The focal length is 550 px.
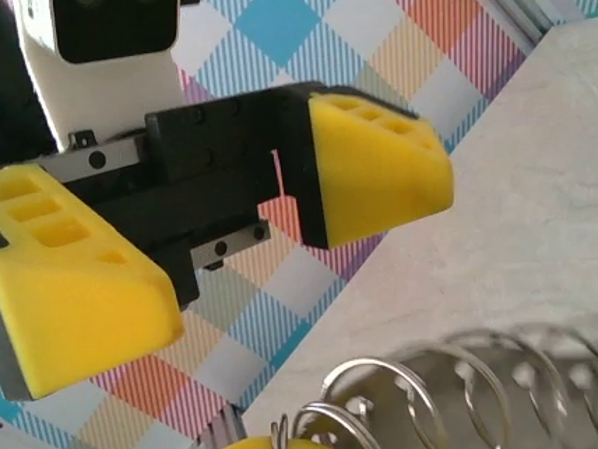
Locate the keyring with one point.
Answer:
[496, 389]

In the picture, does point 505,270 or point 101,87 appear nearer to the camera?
point 101,87

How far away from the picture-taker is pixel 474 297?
1.831 ft

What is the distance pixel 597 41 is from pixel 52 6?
0.698 m

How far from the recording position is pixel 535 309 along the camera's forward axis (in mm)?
486

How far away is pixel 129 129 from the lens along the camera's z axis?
0.189 metres

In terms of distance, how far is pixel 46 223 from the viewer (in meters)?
0.118

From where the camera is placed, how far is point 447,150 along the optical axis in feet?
2.829

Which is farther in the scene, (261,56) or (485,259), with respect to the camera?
(261,56)

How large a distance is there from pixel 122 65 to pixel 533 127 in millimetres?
598

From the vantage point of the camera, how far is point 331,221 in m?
0.212

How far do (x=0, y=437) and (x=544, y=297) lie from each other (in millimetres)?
492

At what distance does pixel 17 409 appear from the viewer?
2.469 ft

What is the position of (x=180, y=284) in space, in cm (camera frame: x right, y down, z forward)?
(-4.2, 2.2, 19.3)

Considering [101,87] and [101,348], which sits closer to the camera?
[101,348]

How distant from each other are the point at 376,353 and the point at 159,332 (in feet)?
1.790

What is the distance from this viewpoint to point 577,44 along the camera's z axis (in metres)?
0.714

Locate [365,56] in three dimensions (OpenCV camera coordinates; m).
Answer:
(0.093, -0.235, 0.798)
